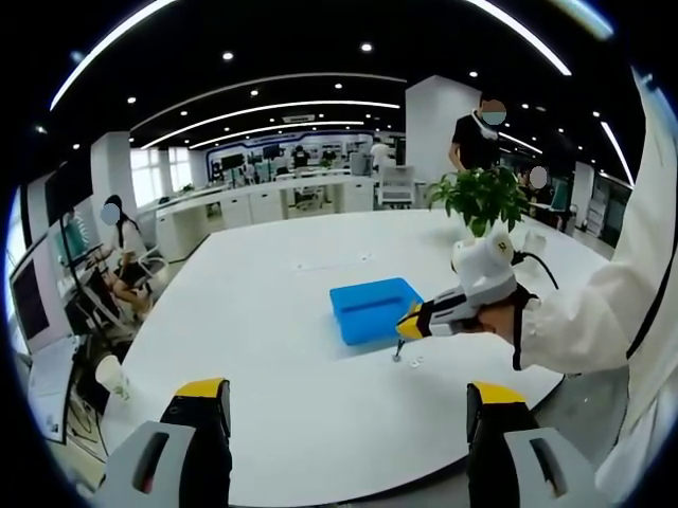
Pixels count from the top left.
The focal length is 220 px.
Q: Looking at this photo, is point (x=346, y=264) or point (x=405, y=343) farther from where the picture was taken?
A: point (x=346, y=264)
Q: point (x=466, y=290) further from lens than point (x=307, y=176)
A: no
Q: Quick one: depth of point (x=531, y=363)? Report lengths in cm. Digits only.
A: 20.0
Q: I want the depth gap: how far behind point (x=175, y=298) is point (x=214, y=134)? Report lengths in cm. Digits only.
A: 404.8
Q: Judging from the image, how far is point (x=531, y=363) from point (x=175, y=298)? Report lengths in cm. Digits only.
A: 81.1
